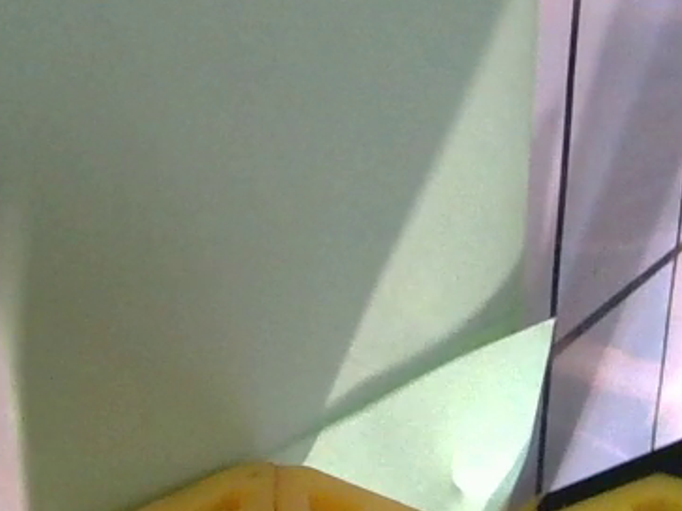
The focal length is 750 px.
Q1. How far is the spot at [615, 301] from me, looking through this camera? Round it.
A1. Maybe 21 centimeters.

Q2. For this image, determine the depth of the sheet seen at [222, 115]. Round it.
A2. The sheet seen at [222, 115] sits about 8 centimeters away.

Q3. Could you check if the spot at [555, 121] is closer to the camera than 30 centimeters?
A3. Yes

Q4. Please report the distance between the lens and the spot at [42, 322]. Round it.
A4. I'd say 7 centimeters.

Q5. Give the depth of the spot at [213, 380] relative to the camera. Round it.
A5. The depth is 9 centimeters.

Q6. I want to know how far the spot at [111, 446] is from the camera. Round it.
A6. Roughly 8 centimeters from the viewpoint.

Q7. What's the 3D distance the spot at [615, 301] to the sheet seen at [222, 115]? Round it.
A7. I'd say 16 centimeters.

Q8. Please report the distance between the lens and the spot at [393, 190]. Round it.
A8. Close to 11 centimeters.

